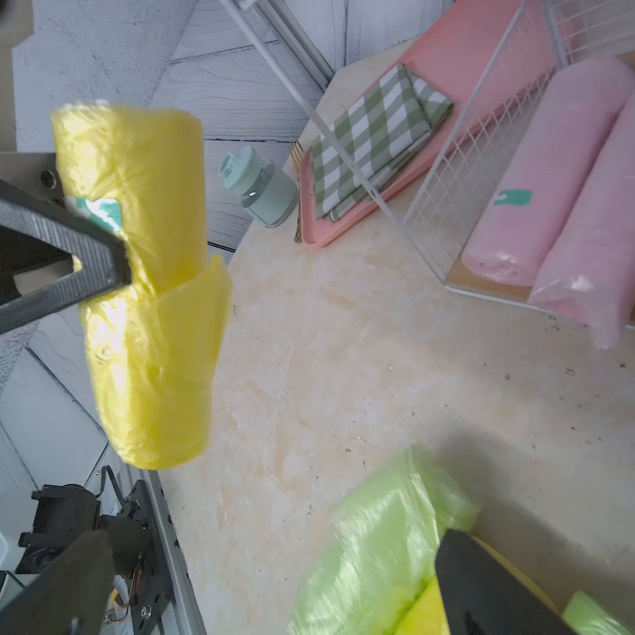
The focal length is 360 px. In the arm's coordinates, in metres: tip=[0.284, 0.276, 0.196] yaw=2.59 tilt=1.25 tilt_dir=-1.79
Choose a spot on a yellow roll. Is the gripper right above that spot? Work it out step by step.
Yellow roll: pixel (150, 341)
Where the gripper would land: (513, 588)
Offset right in the picture ≈ -0.035 m
Offset up in the picture ≈ 0.063 m
Picture right, in the arm's axes = (cos(yaw), sin(yaw)) = (cos(2.59), sin(2.59)) = (-0.852, 0.524)
Picture up, in the arm's axes = (-sin(yaw), cos(yaw)) = (-0.524, -0.852)
Move = offset right * picture right + offset up * picture up = -0.035 * (-0.852, 0.524) + 0.063 * (-0.524, -0.852) = (-0.003, -0.072) m
New position = tip + move = (0.284, 0.276) + (-0.003, -0.072) = (0.281, 0.204) m
Length of the move = sqrt((-0.003)^2 + (-0.072)^2) = 0.072 m
Lined up (within 0.02 m)? 0.072 >= 0.02, so no
